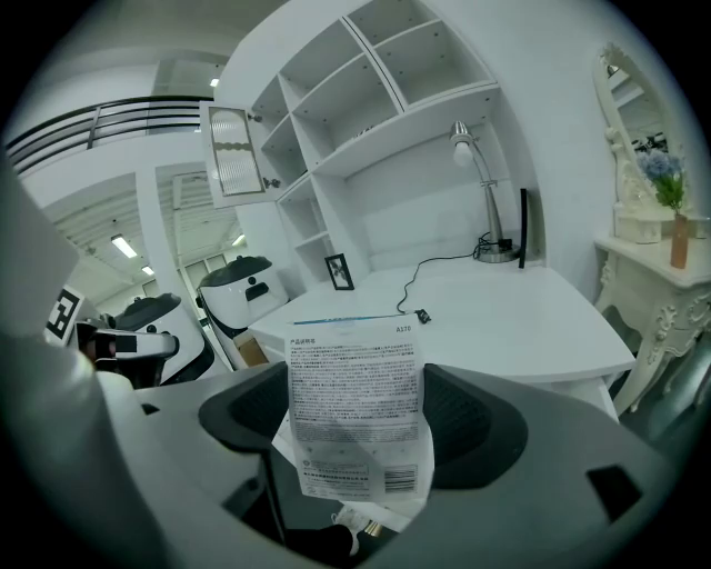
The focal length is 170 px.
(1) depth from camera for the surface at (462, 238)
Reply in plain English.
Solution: About 59.0 cm.
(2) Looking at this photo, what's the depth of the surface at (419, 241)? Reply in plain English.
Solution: The camera is 69.5 cm from the surface at (419, 241).
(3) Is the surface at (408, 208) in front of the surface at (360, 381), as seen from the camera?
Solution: No.
